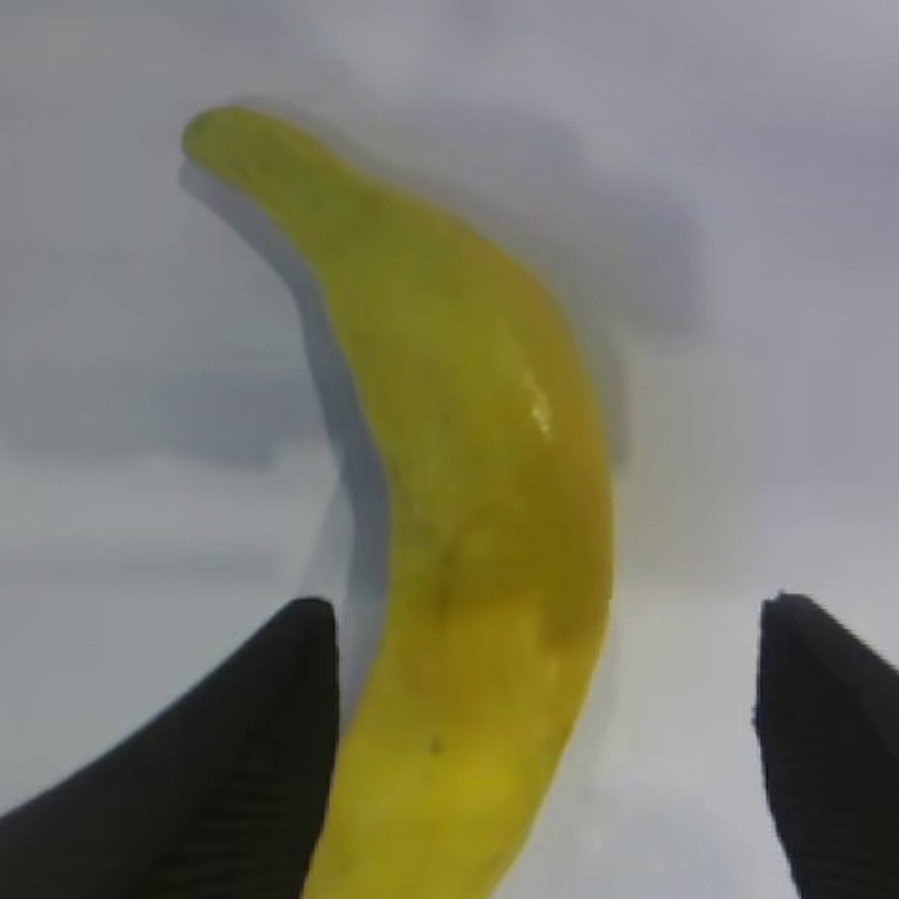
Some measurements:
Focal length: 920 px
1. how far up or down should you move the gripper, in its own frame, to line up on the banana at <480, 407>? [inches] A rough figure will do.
up: 1 in
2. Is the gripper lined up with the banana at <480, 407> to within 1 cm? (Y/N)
N
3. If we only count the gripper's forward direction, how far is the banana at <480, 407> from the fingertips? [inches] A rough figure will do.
~1 in
